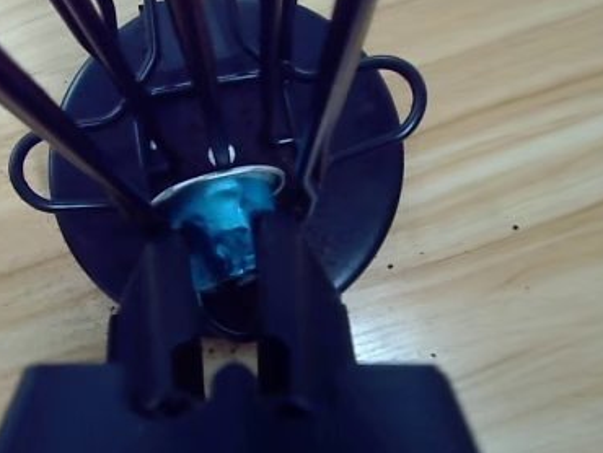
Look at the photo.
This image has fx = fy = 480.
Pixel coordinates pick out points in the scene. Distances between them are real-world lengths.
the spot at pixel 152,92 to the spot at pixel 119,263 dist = 0.05 m.
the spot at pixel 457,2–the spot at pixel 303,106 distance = 0.07 m.
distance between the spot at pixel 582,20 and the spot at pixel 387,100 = 0.07 m.
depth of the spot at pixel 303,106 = 0.15 m.
